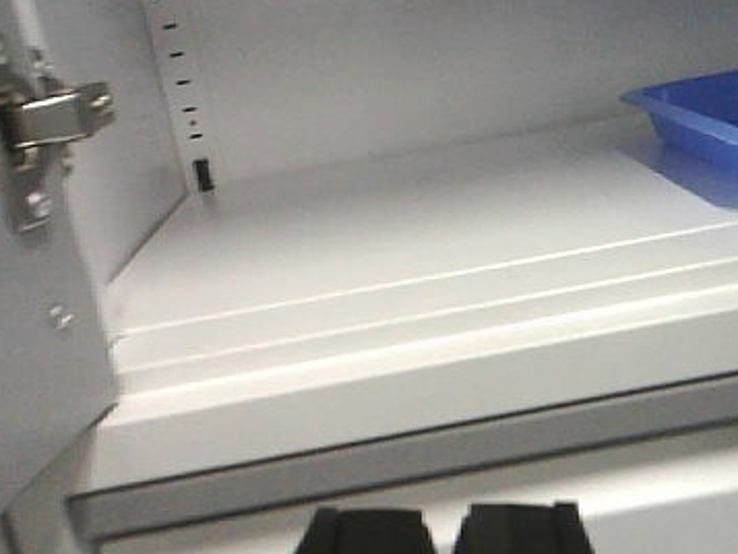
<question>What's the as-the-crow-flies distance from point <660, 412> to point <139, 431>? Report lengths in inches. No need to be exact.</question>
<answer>7 inches</answer>
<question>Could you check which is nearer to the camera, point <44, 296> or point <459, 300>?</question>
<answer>point <44, 296></answer>
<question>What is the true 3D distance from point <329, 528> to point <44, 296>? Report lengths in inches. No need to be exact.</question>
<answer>10 inches</answer>
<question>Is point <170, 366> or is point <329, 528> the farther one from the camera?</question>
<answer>point <170, 366></answer>
